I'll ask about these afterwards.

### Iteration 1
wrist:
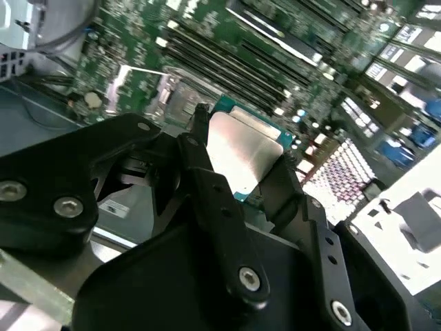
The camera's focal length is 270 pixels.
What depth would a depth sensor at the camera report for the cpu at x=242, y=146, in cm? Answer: 14.4
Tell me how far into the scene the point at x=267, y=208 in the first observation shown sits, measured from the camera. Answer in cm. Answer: 14.2

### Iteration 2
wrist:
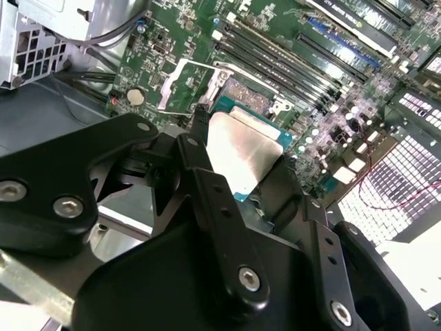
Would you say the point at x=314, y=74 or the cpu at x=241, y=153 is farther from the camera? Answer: point at x=314, y=74
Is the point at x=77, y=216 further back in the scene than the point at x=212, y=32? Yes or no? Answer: no
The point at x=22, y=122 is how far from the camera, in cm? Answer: 25.5
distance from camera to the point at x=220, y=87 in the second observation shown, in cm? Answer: 31.1
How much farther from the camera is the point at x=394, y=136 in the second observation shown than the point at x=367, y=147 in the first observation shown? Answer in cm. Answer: 6.8
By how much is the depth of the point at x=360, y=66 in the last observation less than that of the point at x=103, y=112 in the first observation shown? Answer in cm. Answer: 6.0
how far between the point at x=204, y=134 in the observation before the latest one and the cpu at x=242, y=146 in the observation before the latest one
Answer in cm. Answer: 2.9
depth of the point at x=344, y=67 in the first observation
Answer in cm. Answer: 29.8
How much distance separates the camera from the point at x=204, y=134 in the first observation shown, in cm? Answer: 12.3
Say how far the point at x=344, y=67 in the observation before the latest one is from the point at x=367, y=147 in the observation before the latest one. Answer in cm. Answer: 11.2
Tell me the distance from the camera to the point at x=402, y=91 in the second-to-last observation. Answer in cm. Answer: 32.2
